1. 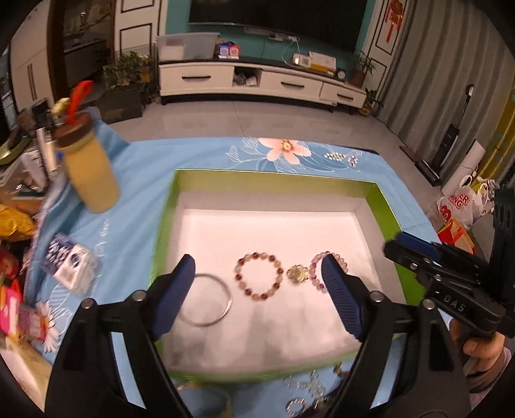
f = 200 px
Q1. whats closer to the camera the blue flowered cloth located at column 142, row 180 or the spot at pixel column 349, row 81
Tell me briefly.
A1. The blue flowered cloth located at column 142, row 180 is the nearer one.

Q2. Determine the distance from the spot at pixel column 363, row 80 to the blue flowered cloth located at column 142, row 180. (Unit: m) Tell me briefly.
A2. About 2.471 metres.

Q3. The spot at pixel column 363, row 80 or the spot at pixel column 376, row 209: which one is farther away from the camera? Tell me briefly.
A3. Farther: the spot at pixel column 363, row 80

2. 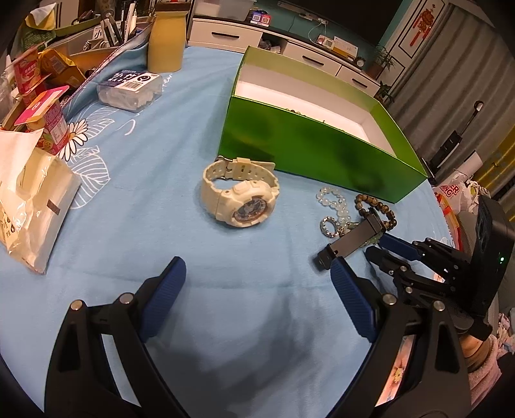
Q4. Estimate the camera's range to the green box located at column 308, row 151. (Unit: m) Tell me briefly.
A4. I'd estimate 0.186 metres.

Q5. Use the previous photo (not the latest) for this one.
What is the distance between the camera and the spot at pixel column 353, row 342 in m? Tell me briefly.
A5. It's about 0.175 metres away.

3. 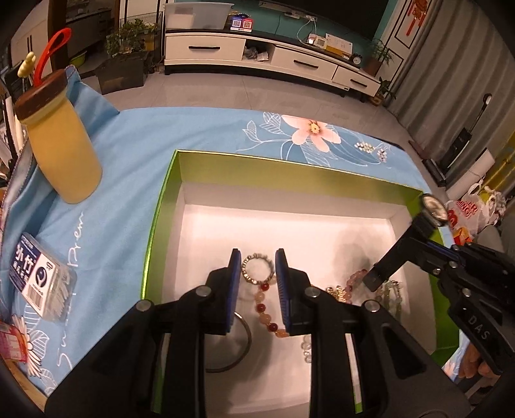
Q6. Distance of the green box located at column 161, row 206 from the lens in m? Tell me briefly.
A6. Close to 0.109 metres.

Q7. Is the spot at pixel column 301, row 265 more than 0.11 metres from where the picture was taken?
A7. Yes

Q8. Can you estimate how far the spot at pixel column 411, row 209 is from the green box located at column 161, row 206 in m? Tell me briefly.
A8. 0.276 metres or so.

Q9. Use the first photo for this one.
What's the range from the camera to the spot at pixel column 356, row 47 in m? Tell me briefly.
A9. It's about 1.467 metres away.

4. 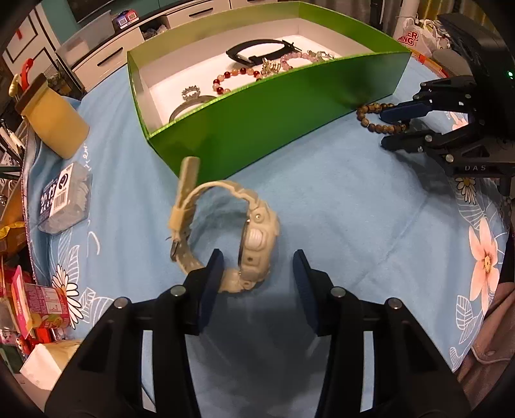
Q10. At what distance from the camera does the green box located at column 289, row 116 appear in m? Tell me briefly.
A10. The green box located at column 289, row 116 sits about 0.129 metres away.

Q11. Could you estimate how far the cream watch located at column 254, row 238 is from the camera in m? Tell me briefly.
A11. Somewhere near 0.093 metres.

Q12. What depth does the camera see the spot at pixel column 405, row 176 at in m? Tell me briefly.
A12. Roughly 0.145 metres.

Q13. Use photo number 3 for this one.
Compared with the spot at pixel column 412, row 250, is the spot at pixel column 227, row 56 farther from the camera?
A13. Yes

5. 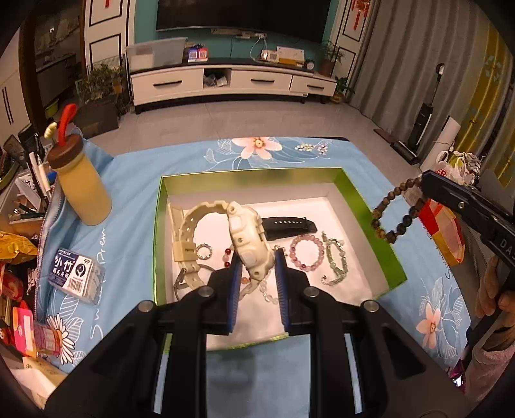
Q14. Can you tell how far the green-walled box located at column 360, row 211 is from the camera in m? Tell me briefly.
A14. The camera is 0.270 metres from the green-walled box located at column 360, row 211.

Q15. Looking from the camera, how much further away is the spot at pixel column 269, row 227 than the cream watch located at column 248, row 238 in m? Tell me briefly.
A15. The spot at pixel column 269, row 227 is farther by 0.158 metres.

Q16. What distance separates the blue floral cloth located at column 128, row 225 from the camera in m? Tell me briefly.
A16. I'd say 0.257 metres.

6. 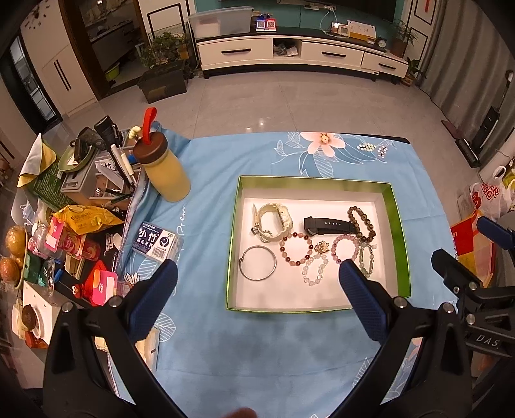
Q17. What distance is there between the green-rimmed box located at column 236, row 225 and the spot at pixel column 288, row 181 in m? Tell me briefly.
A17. They're about 0.110 metres apart.

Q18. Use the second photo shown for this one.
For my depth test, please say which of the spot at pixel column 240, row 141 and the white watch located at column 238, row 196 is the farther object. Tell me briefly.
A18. I think the spot at pixel column 240, row 141.

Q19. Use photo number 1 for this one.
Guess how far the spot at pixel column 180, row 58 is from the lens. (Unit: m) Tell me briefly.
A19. 1.145 metres.

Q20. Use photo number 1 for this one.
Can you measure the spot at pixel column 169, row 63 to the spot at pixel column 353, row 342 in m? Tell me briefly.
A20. About 1.783 metres apart.

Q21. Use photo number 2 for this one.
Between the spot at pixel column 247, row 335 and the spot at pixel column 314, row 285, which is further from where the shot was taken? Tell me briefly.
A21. The spot at pixel column 314, row 285 is further.

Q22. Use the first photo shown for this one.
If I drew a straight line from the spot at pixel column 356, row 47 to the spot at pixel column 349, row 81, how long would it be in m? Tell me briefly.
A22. Approximately 0.453 metres.

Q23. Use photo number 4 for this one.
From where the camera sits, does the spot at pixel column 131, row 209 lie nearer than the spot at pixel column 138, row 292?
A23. No

